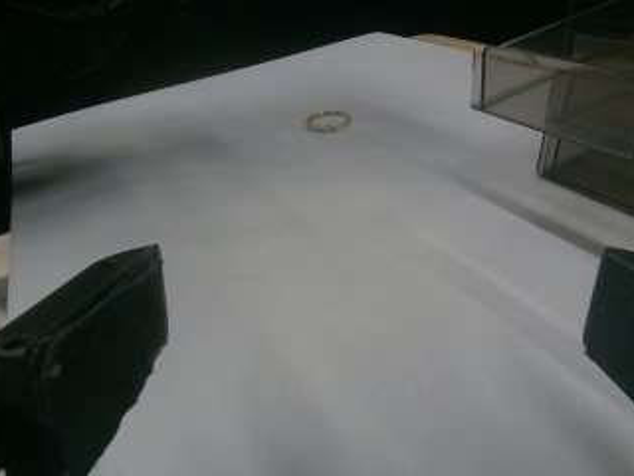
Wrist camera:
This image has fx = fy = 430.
Along the viewing direction, how far away is point (272, 179), in cm?
Answer: 31.8 cm, roughly.
I'm checking: point (161, 143) further than 90 cm from the camera?
Answer: no
Which is closer to where the photo was taken from, point (355, 443) or the table at (308, 298)?
Answer: Point (355, 443) is closer to the camera.
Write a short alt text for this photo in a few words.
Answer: Small ring on a white surface
Between the table at (308, 298) and point (355, 443), what's the distance, in cm?
Answer: Roughly 7.8 cm in a straight line.
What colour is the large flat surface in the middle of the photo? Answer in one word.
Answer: White
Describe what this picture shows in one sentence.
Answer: A small gold-coloured ring lies on a white surface between two dark gripper fingers, with clear smoky plastic drawers or trays at the upper right.
